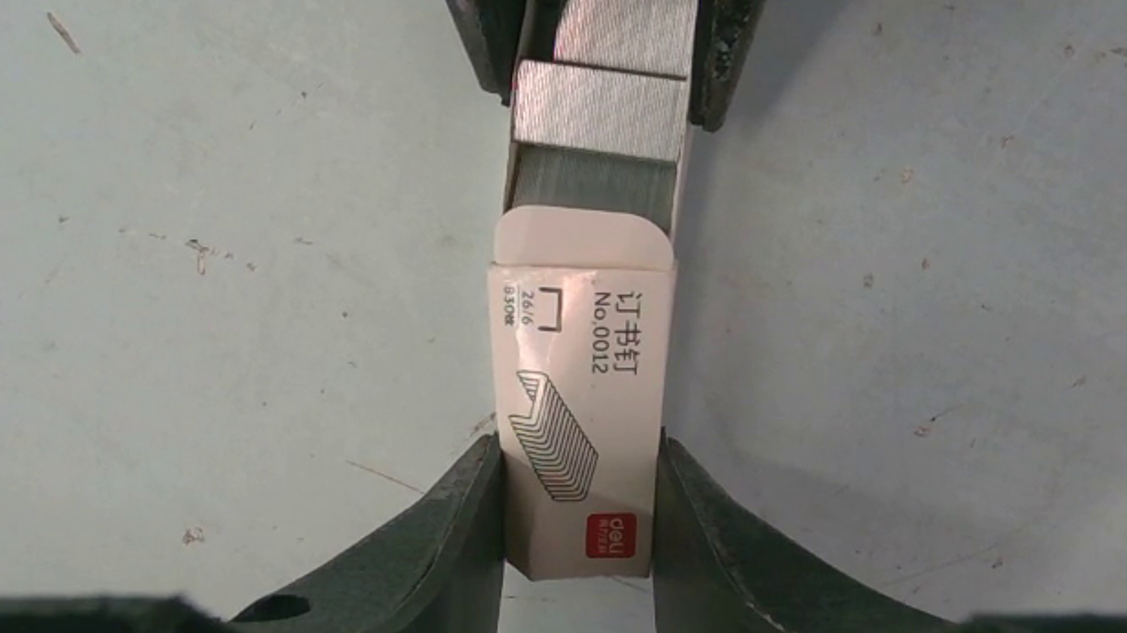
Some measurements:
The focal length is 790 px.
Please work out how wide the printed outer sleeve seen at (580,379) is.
Something like 2.7cm.

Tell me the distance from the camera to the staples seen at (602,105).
It's 11.9cm away.

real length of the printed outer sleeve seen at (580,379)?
My estimate is 6.2cm.

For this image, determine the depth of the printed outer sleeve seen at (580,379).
The camera is 12.7cm from the printed outer sleeve seen at (580,379).

